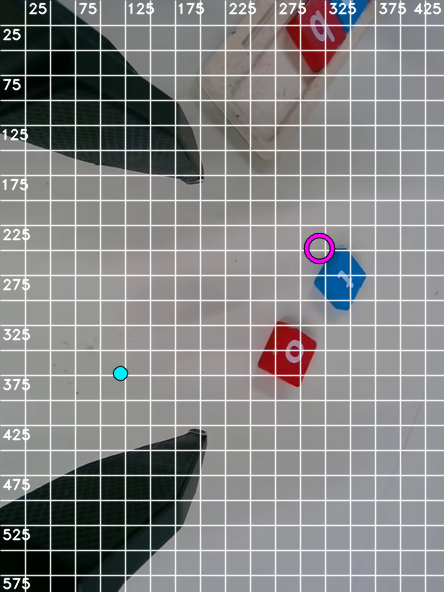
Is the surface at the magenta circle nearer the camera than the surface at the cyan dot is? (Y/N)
N.
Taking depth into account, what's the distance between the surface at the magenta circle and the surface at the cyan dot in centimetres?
About 14.8 cm.
